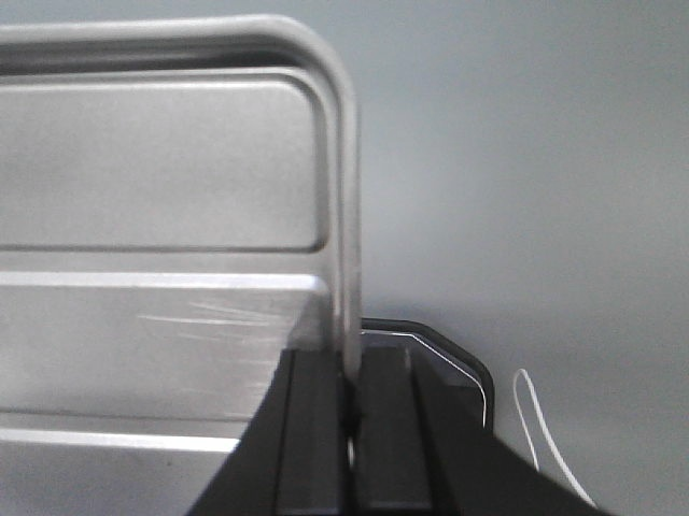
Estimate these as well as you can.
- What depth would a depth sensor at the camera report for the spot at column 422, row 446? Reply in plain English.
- I'd estimate 85 mm.
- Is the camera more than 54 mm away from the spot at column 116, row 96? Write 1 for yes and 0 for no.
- 1
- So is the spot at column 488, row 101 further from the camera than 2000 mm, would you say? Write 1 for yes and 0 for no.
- 0
